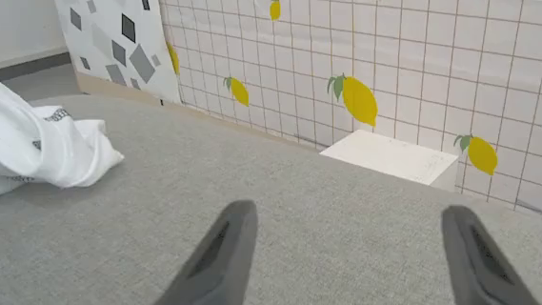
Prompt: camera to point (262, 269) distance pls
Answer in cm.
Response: 24.8cm, roughly.

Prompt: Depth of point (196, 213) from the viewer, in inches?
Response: Maybe 11.9in.

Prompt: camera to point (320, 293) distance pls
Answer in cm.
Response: 22.7cm from the camera.

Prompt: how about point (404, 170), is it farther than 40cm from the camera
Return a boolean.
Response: True

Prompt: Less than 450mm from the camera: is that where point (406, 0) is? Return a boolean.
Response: False

